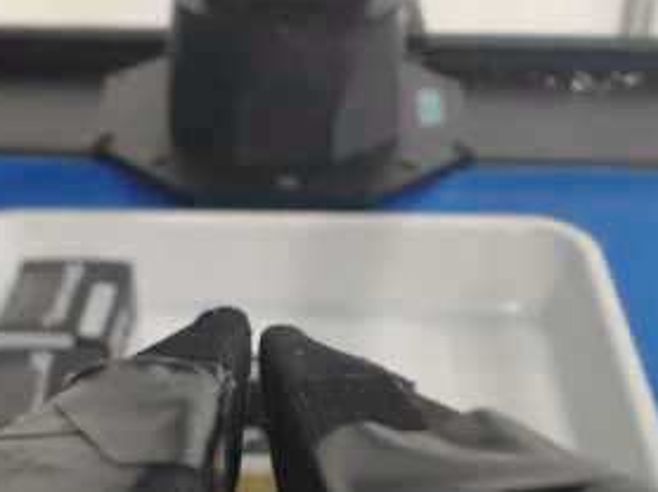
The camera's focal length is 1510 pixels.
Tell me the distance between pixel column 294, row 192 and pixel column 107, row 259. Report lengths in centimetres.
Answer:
About 11.8 centimeters.
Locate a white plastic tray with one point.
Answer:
column 514, row 301
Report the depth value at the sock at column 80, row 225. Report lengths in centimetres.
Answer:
Sock not visible.
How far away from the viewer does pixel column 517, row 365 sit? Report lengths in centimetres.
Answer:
About 64.4 centimeters.
